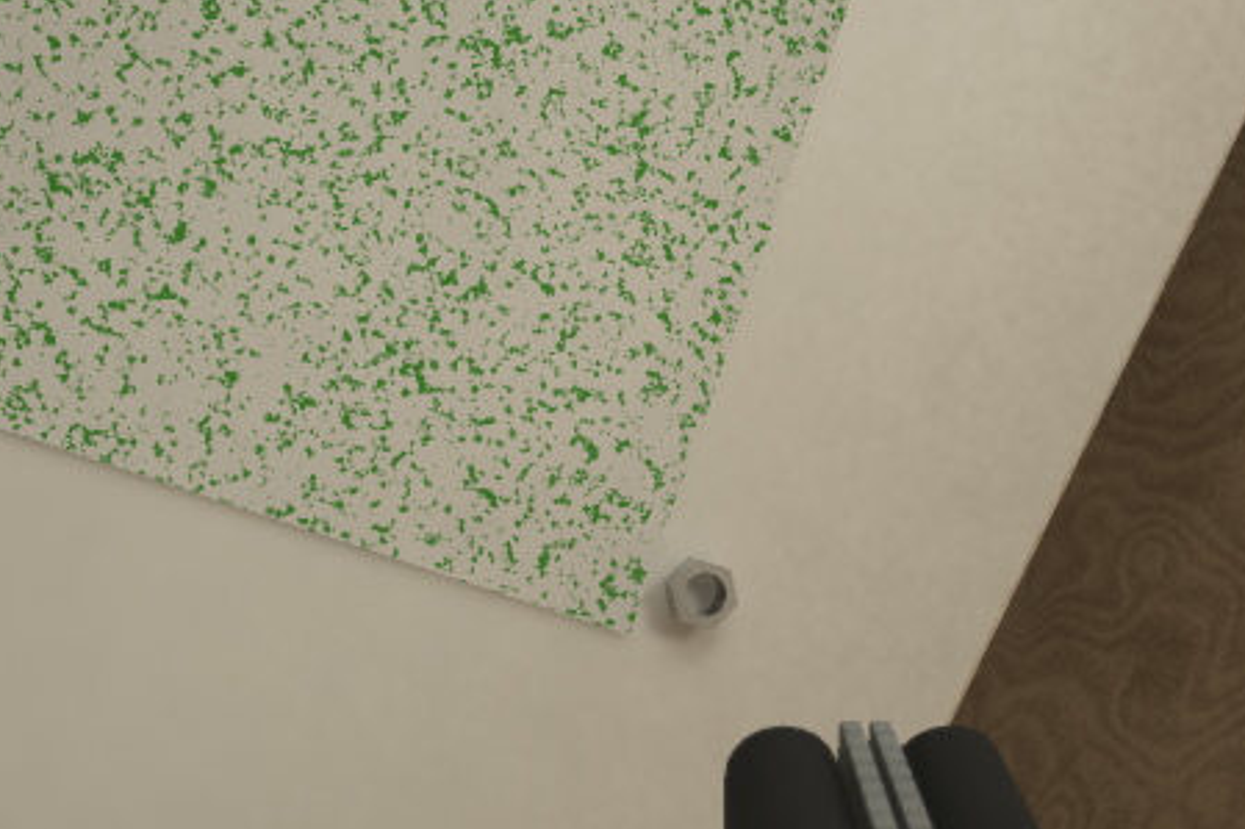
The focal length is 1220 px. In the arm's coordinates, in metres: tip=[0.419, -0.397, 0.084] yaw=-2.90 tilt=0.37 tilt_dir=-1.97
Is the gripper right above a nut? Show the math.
Nut: pixel (722, 594)
Where the gripper would land: (664, 664)
Error right in the picture ≈ 0.009 m
Error up in the picture ≈ 0.011 m
Picture right, in the arm's axes = (cos(yaw), sin(yaw)) = (cos(-2.90), sin(-2.90)) = (-0.971, -0.239)
Picture up, in the arm's axes = (-sin(yaw), cos(yaw)) = (0.239, -0.971)
Move = error right * picture right + error up * picture up = 0.009 * (-0.971, -0.239) + 0.011 * (0.239, -0.971) = (-0.006, -0.013) m
New position = tip + move = (0.419, -0.397) + (-0.006, -0.013) = (0.413, -0.410) m
Distance to move = sqrt((-0.006)^2 + (-0.013)^2) = 0.014 m
Lined up (within 0.02 m)? 0.014 < 0.02, so yes
